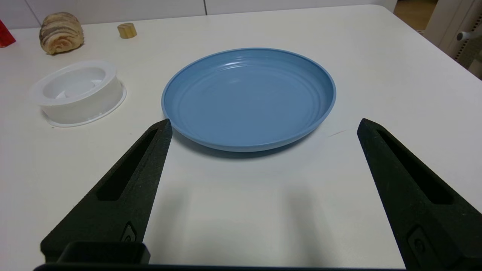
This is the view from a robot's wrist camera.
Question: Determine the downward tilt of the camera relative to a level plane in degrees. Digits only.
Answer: 44

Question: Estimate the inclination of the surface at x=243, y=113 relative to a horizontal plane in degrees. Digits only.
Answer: 1

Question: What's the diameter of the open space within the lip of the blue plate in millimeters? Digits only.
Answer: 190

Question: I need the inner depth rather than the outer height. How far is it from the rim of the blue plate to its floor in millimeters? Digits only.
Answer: 22

